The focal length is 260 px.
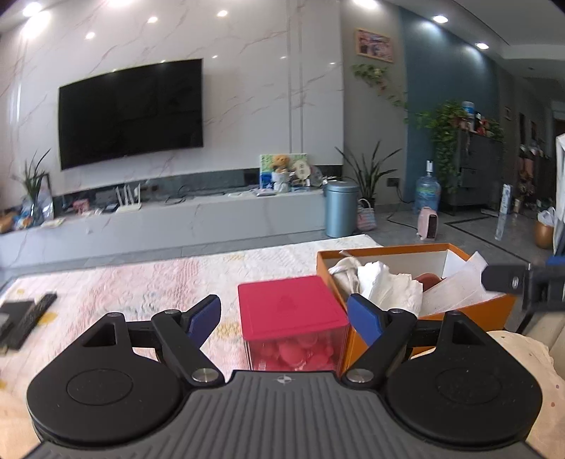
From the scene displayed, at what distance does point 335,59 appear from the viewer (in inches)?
74.40

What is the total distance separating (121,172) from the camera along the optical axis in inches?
67.55

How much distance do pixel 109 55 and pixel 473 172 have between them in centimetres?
369.5

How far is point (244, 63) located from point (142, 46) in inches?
33.34

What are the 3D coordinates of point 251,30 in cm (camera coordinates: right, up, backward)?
(-26.1, 164.0, -161.9)

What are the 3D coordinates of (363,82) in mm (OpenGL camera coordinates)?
(717, 1405, -2040)

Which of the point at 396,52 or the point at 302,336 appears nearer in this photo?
the point at 302,336

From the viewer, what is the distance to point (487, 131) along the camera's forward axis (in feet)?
7.71

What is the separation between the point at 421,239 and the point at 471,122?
5.894 feet

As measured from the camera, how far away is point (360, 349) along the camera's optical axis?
0.857 ft

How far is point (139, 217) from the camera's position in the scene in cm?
164.1

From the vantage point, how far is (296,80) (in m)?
1.87

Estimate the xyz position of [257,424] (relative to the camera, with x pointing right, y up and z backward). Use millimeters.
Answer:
(-6, -40, -46)

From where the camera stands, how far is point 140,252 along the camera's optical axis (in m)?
1.71

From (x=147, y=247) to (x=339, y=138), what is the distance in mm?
1777

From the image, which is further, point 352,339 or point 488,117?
point 488,117

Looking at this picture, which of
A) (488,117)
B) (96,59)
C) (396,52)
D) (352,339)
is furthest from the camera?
(488,117)

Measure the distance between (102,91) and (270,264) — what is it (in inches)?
73.92

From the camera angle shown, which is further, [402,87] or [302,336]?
[402,87]

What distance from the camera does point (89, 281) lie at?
55.3cm

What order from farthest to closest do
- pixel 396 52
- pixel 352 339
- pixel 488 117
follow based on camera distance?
1. pixel 488 117
2. pixel 396 52
3. pixel 352 339

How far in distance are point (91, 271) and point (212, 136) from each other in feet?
4.96

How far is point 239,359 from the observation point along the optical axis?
0.36 m
